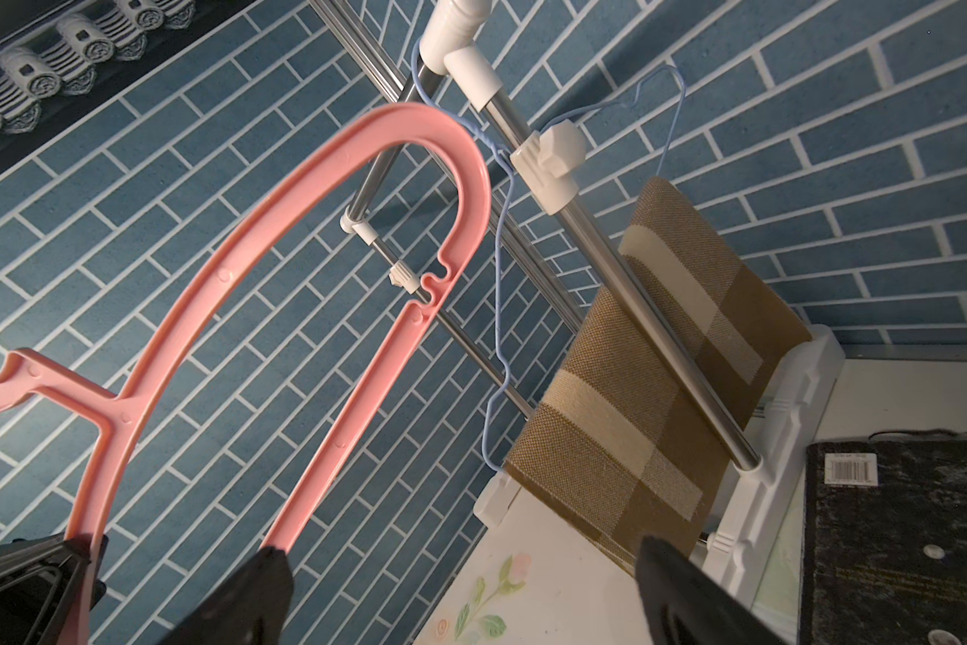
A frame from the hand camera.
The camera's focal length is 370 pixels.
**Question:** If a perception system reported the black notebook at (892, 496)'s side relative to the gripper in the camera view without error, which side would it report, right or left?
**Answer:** Right.

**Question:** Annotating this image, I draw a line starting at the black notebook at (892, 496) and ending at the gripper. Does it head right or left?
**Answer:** Left.

